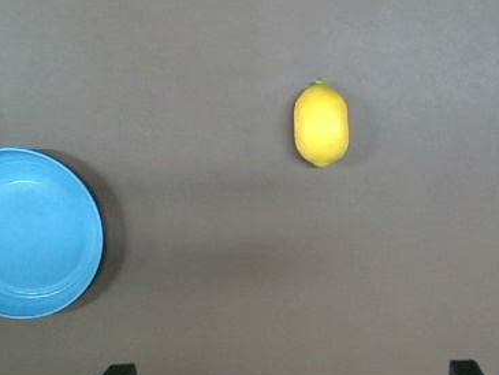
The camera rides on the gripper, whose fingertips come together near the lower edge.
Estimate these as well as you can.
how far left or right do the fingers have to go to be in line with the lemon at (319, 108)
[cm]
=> 0.3 centimetres right
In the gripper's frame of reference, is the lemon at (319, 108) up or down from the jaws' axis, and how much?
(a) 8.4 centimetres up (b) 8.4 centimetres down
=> a
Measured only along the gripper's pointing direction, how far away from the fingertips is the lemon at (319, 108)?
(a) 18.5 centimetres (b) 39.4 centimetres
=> b
